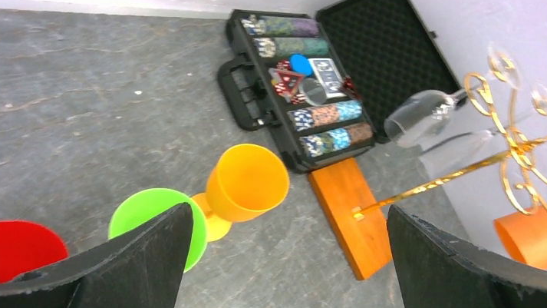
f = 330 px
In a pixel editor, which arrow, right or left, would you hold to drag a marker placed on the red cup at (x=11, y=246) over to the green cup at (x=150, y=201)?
right
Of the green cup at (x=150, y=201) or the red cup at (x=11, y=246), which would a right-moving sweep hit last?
the green cup
